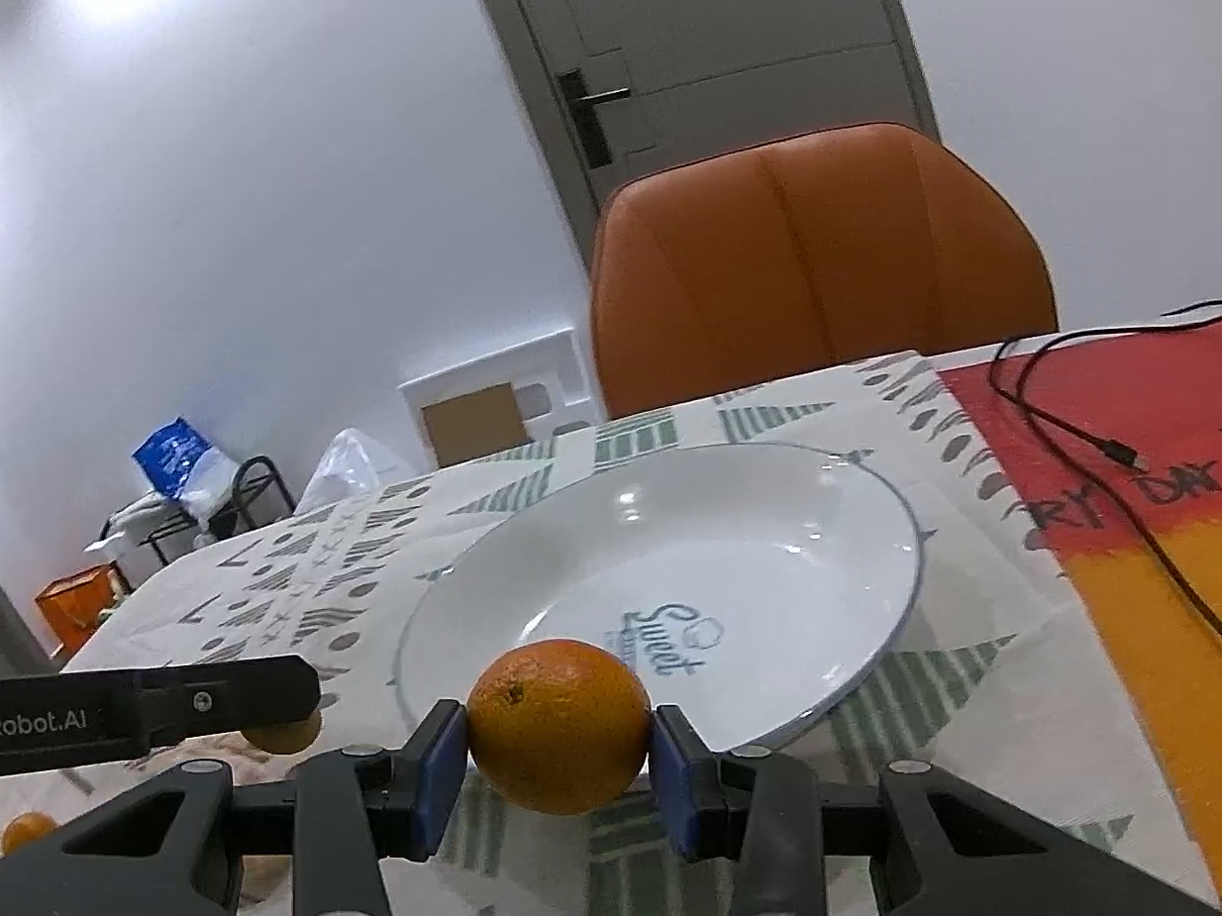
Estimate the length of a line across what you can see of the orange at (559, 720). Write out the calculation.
Physical span ~ 3.2 cm
Edge pixels: (559, 639), (559, 815)
Span in pixels = 815 - 639 = 176 px
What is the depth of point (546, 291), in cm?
165.0
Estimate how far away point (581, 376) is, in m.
1.72
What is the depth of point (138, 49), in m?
1.39
